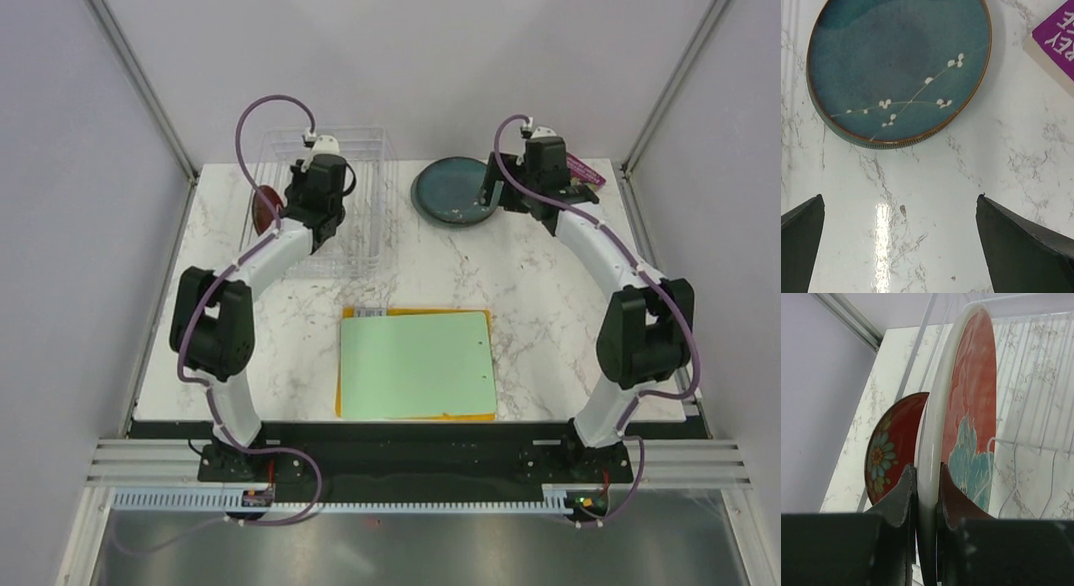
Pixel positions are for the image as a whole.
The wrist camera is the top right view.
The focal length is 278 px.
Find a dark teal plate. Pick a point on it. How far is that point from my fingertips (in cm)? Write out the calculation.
Where the fingertips would meet: pixel (899, 204), depth ≈ 14.9 cm
Dark teal plate: pixel (900, 66), depth ≈ 33.1 cm
Ahead = object depth - fingertip depth = 33.1 - 14.9 = 18.2 cm
Right of the fingertips ≈ 0.0 cm
Down from the fingertips ≈ -14.0 cm
Straight-line distance = √(ahead² + right² + down²) = √(18.2² + 0.0² + (-14.0)²) = 23.0 cm
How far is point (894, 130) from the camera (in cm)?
30.9
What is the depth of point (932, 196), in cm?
32.5
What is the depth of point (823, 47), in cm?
33.6
